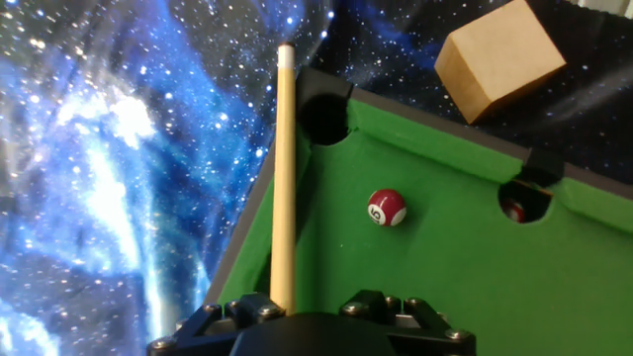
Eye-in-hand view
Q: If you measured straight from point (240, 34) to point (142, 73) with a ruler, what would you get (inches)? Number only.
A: 3.6
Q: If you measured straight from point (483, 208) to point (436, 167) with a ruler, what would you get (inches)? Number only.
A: 1.6
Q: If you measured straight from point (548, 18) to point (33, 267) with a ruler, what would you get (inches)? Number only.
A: 18.6
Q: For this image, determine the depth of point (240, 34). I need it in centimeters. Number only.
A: 39.0
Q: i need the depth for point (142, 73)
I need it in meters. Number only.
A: 0.390
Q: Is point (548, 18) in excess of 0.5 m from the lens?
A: no
